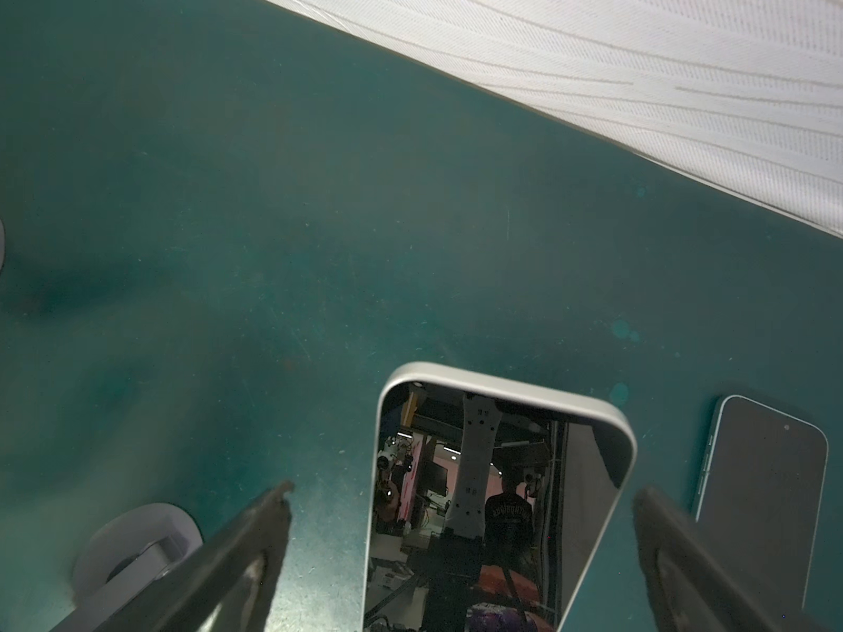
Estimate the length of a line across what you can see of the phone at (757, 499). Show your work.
True size ≈ 7.6 cm
Endpoints: (697, 489), (818, 509)
Apparent size = √((818 − 697)² + (509 − 489)²) = 123 px
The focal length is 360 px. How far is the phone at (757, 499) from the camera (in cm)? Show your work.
Distance from the camera = focal length × true size / apparent size = 360 × 7.6 / 123 = 22.2 cm
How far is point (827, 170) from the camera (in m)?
0.26
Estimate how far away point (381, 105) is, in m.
0.30
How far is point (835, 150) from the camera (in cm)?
24.0
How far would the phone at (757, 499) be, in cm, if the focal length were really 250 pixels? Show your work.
Distance from the camera = focal length × true size / apparent size = 250 × 7.6 / 123 = 15.4 cm
